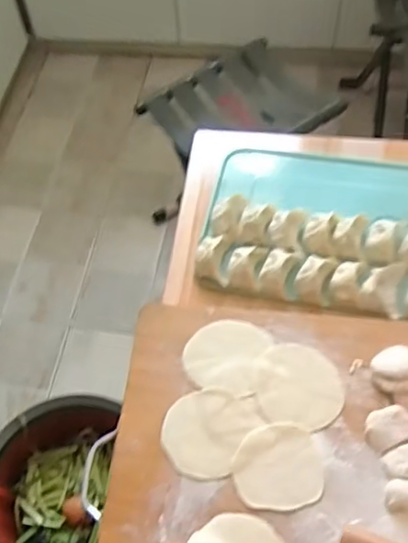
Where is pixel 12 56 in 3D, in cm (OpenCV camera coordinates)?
(-52.8, -57.8, 170.8)

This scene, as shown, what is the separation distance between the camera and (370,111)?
1593mm

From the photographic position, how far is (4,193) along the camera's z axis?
148.7cm

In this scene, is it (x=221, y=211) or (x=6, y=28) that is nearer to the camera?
(x=221, y=211)

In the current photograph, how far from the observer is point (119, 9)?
1.678 meters

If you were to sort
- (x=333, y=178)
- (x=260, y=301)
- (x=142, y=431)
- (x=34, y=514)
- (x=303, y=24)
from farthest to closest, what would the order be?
(x=303, y=24), (x=34, y=514), (x=333, y=178), (x=260, y=301), (x=142, y=431)

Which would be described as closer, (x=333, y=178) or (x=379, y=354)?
(x=379, y=354)

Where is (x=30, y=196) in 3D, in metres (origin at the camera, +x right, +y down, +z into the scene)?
(-0.424, -0.176, 1.474)

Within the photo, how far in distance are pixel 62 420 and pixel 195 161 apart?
0.423 m

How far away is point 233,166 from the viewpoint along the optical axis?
711 millimetres

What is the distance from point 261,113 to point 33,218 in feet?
1.865

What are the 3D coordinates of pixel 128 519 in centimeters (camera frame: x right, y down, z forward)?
(-6.3, 20.7, 47.0)

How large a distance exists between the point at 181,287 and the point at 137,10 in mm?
1264

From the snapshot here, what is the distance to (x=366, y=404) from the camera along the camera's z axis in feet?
1.706

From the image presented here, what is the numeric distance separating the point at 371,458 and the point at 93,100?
1.436 meters

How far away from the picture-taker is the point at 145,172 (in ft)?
4.905

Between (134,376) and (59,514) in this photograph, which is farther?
(59,514)

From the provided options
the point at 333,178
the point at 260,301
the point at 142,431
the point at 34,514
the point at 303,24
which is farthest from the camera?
the point at 303,24

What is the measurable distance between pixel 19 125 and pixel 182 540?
4.736 feet

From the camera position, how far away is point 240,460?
0.494 metres

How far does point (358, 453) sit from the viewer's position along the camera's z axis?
1.621 feet

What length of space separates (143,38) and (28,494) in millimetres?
1314

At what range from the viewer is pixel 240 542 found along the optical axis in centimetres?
45.2
